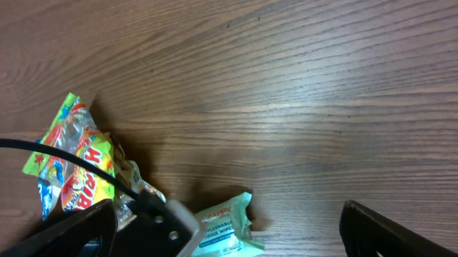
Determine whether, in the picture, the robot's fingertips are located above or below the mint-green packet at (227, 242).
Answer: above
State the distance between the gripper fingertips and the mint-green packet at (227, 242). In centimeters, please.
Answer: 20.6 centimeters
